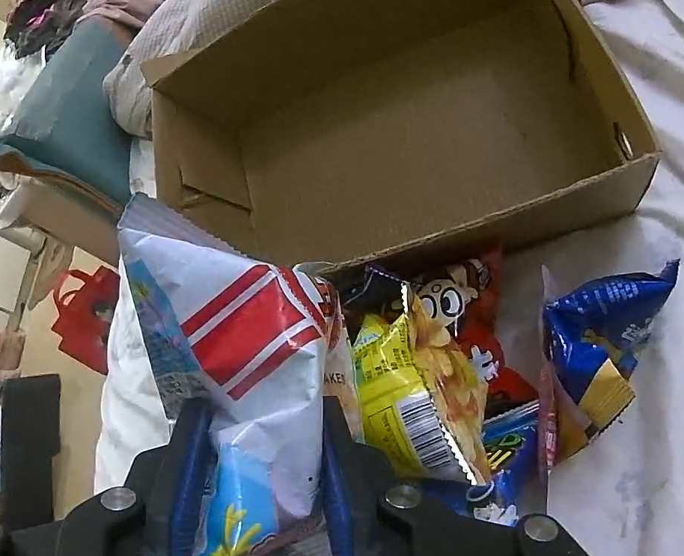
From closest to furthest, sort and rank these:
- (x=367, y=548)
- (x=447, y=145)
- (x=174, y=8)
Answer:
(x=367, y=548)
(x=447, y=145)
(x=174, y=8)

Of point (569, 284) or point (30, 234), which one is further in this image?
point (30, 234)

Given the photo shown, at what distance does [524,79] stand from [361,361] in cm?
23.2

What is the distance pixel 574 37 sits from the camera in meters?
0.202

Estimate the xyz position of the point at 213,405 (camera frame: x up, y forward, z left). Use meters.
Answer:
(-0.032, 0.108, 0.031)

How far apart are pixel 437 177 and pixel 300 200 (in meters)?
0.110

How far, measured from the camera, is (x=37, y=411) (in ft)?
0.541

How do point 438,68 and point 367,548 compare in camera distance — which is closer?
point 367,548

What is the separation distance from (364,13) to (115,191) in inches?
20.06

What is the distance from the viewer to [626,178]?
175 millimetres

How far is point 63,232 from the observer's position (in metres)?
0.964

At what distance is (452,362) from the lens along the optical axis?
7.09 inches

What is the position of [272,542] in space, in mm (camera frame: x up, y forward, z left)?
(-58, 88, 13)

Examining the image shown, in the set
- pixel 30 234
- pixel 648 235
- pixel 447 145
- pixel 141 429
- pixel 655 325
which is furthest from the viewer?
pixel 30 234

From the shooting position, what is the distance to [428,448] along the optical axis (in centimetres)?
15.6

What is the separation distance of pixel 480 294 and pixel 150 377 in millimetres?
314

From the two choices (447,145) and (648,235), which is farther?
(447,145)

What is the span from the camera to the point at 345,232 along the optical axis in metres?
0.331

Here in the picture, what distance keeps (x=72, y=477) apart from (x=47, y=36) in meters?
1.296

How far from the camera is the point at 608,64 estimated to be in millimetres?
173

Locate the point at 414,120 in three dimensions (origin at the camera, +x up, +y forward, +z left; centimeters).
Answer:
(11.3, 31.9, -5.5)

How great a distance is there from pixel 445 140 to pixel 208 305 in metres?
0.242

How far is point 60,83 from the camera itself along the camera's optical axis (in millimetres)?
598
